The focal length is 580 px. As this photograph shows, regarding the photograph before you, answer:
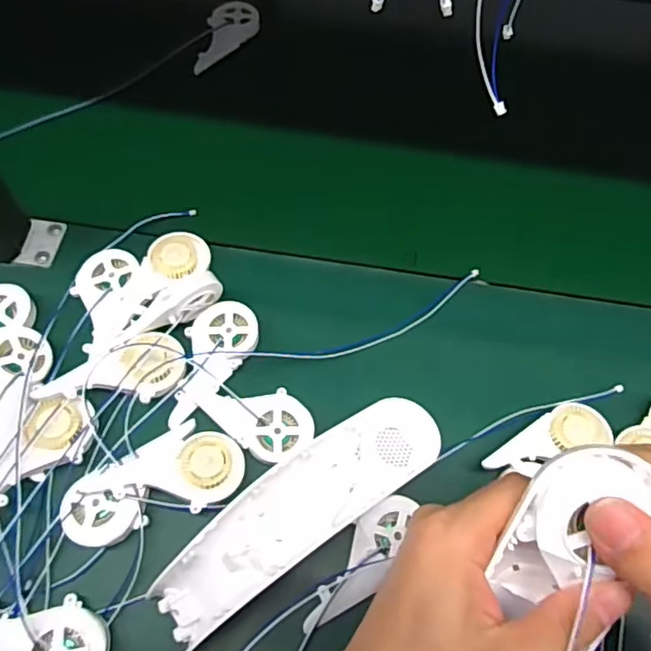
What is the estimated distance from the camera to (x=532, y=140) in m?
0.928

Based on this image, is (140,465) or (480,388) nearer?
(140,465)

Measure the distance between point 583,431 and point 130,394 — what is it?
11.87 inches

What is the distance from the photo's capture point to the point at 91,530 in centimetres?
34.8

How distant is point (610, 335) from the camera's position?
0.437 m

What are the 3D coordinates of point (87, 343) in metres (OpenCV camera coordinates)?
(-0.167, 0.013, 0.413)

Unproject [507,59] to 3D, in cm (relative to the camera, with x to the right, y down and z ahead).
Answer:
(27.2, -39.7, 84.9)

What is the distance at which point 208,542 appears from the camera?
0.322 meters

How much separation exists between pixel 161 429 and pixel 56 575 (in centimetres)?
10.3

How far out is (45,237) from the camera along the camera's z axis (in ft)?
1.498

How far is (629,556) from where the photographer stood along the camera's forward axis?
7.60 inches

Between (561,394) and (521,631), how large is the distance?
230 mm

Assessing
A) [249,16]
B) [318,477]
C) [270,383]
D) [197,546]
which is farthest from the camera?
[249,16]

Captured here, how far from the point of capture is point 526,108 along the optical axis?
35.99 inches

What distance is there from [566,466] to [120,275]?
0.334 m

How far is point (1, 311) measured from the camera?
413mm

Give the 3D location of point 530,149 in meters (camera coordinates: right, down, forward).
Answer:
(0.338, -0.290, 0.937)

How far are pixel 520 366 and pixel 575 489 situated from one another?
22.2cm

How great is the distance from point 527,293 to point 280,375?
0.697 feet

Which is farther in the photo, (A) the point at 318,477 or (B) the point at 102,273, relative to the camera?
(B) the point at 102,273

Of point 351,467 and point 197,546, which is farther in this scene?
point 351,467

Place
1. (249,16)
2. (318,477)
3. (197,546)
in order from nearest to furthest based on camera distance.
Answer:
(197,546) → (318,477) → (249,16)

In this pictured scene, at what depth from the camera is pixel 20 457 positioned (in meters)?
0.364
